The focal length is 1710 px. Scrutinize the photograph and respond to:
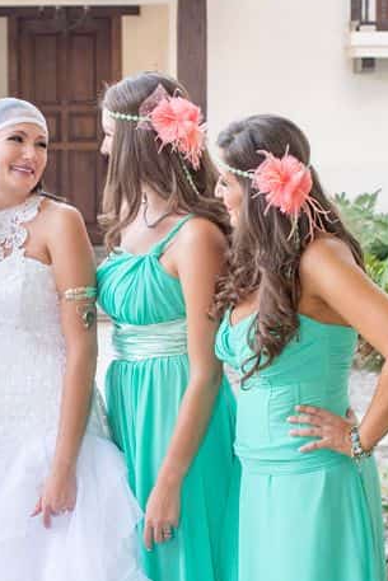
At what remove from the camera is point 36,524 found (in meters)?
4.37

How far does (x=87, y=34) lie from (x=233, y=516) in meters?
14.8

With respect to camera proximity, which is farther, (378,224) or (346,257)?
(378,224)

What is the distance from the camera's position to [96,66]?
18.8 m

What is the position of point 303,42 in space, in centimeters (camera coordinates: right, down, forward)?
(116, -264, 1825)

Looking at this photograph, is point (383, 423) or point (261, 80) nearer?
point (383, 423)

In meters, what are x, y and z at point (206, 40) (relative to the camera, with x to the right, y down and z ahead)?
(0.13, -2.51, 17.12)

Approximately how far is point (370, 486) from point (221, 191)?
794mm

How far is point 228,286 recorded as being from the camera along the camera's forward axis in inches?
162

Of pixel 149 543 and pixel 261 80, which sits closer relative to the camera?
pixel 149 543

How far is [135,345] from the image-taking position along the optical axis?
174 inches

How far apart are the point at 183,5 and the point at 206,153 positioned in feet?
39.1

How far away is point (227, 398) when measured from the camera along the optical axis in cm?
458

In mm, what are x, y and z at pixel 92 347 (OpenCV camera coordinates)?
(-263, 148, 4412)

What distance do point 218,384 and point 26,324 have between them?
20.4 inches

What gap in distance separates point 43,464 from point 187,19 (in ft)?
40.2

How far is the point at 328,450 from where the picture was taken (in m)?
4.06

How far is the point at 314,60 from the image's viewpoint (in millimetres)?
18286

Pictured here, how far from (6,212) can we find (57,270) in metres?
0.21

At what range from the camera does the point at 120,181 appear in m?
4.44

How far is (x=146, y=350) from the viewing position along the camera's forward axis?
4409 mm
